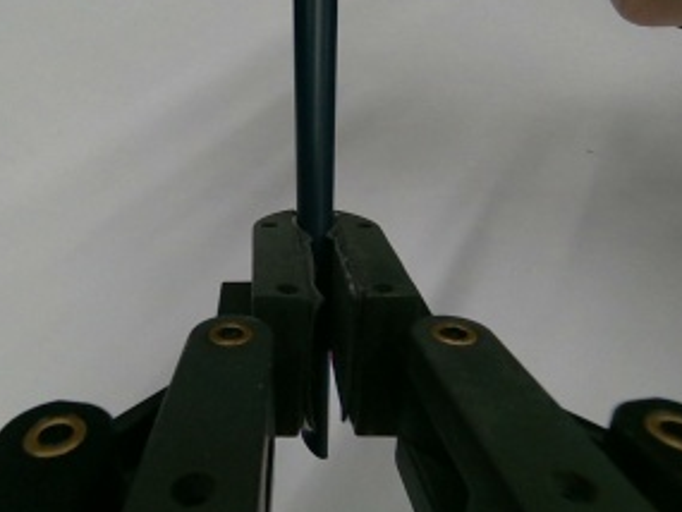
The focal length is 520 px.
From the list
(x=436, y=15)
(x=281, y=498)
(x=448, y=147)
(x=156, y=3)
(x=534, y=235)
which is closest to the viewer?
(x=281, y=498)

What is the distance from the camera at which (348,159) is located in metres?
0.22

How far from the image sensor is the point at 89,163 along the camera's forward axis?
0.19 metres

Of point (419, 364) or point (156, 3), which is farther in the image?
point (156, 3)

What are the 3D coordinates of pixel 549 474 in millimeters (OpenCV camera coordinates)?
(20, 22, 54)

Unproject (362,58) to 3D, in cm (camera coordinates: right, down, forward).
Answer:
(1.1, -10.4, 27.5)

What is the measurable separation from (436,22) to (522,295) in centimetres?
20.7

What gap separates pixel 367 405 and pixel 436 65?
0.24 metres

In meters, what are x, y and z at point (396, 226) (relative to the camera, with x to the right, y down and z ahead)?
(0.019, -0.011, 0.192)

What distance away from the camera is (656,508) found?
0.06 metres

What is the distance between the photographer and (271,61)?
0.26 m

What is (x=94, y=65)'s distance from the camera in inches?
9.43

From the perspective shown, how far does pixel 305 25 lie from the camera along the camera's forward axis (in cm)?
8.4

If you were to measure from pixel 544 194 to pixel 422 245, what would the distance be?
6.3 centimetres

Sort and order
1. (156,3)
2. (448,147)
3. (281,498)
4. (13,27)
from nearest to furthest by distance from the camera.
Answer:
(281,498), (448,147), (13,27), (156,3)

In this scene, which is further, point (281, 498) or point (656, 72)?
point (656, 72)

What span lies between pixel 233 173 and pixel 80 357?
3.63 inches

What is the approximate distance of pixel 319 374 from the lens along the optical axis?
9.6cm

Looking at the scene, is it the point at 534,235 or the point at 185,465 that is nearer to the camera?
the point at 185,465

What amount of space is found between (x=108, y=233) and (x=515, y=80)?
0.717 feet

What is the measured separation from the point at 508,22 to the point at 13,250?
305 millimetres

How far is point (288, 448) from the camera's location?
5.14 inches

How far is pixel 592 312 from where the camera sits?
0.18 m
